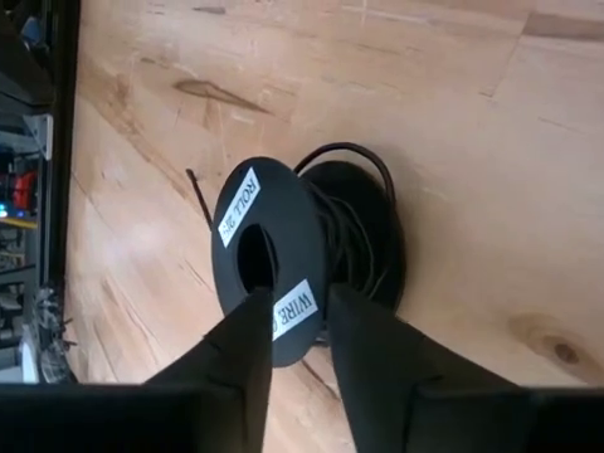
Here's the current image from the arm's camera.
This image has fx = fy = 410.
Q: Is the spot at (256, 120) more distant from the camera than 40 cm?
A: No
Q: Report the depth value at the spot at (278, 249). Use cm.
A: 11.9 cm
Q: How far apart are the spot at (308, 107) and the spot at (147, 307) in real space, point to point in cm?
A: 21.3 cm
